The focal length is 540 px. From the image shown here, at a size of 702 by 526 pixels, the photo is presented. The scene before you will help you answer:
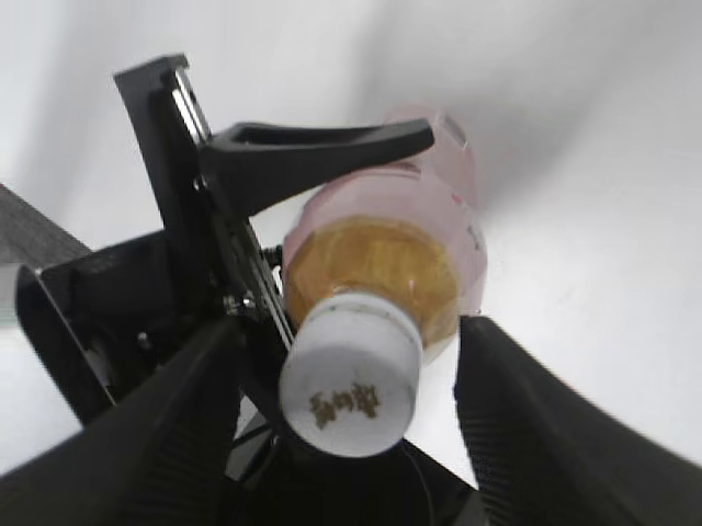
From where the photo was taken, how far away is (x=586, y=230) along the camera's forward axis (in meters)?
0.290

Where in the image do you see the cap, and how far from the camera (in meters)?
[349, 374], 0.102 meters

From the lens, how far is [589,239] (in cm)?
29.0

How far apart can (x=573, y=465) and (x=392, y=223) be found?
7.7 centimetres

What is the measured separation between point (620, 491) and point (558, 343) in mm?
262

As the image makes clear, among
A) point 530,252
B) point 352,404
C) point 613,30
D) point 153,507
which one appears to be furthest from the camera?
point 530,252

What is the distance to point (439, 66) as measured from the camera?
30.3cm

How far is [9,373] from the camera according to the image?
0.368 ft

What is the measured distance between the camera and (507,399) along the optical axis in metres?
0.088

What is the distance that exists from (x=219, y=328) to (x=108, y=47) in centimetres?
35.0

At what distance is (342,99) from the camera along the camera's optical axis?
1.075ft

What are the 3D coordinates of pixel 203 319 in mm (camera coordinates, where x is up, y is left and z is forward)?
(-23, 46, 165)

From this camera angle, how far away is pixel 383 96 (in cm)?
31.8

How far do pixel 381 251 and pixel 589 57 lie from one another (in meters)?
0.207

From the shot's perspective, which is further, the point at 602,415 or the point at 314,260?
the point at 314,260

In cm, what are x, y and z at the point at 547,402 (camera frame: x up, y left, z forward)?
(-2.4, -3.0, 8.3)

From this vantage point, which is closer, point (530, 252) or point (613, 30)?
point (613, 30)

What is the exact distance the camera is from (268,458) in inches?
24.60
